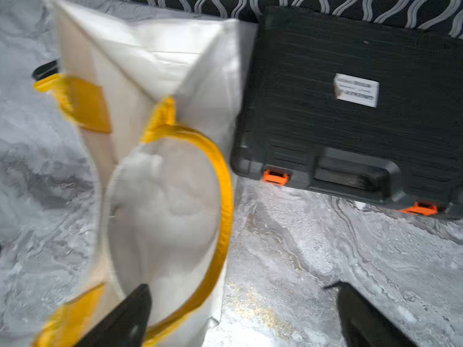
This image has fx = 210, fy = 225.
### Which way should you move, and how far in each direction, so you point directly at the black hard case seen at column 359, row 120?
Right: 17.1 centimeters, up: 2.2 centimeters

### What is the distance between the camera and the black hard case seen at column 359, row 120?
31.8 centimeters

